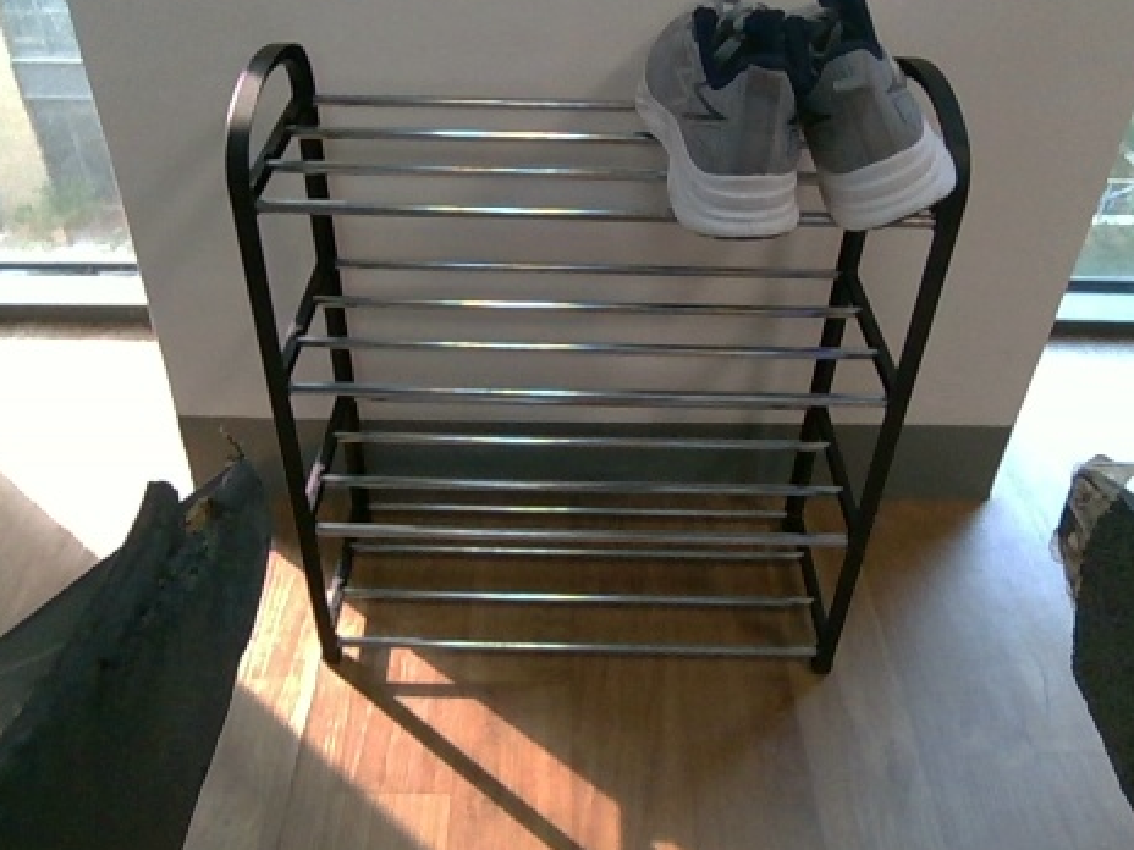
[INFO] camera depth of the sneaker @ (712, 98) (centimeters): 55.7
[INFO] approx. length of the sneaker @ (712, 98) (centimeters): 13.7
